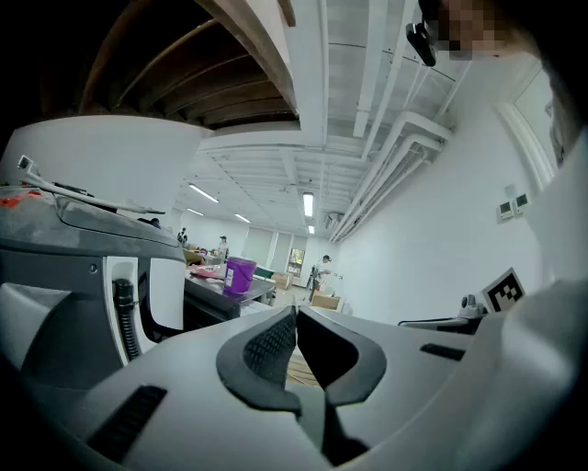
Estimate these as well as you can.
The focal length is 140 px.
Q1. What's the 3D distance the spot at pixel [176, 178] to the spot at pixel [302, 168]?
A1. 1.94 metres.

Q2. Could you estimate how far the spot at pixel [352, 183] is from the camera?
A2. 2.33 metres.

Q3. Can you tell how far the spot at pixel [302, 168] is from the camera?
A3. 2.28 metres.

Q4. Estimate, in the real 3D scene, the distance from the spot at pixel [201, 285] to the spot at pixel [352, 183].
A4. 2.65 metres.

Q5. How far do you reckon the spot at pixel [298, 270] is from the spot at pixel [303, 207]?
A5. 2.21 metres.

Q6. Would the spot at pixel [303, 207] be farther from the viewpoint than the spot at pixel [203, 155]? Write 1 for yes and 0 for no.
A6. 1

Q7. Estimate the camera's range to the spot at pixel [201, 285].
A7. 0.59 metres.

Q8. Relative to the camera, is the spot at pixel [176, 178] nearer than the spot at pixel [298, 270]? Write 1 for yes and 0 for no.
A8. 1

